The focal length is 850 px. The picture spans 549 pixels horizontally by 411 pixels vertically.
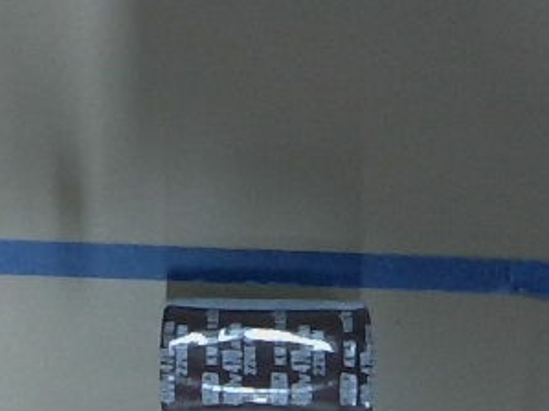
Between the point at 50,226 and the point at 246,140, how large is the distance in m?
0.057

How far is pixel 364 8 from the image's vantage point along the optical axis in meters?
0.212

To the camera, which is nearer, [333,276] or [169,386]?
[169,386]

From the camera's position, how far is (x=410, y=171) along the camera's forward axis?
0.729 ft

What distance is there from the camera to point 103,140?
21.8cm

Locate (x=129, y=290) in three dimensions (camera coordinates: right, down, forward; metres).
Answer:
(-0.039, 0.023, 0.227)

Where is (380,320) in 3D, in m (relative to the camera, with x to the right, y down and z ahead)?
(0.028, 0.030, 0.231)

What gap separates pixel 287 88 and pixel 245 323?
6.0 centimetres

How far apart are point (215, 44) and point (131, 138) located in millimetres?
33

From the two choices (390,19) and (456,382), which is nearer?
(390,19)

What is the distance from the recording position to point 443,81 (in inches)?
8.54

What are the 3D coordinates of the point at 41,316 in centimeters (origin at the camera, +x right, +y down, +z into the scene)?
(-6.4, 3.0, 22.8)

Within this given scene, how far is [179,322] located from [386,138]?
70 mm

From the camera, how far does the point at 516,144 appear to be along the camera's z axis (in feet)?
0.726

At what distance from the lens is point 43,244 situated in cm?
22.4

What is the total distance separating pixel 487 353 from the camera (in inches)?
9.22

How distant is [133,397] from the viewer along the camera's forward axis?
0.235 metres

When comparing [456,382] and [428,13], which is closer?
[428,13]

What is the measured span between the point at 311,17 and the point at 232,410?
0.322 ft

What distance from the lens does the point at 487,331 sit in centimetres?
23.3

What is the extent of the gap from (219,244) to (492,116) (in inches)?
3.04
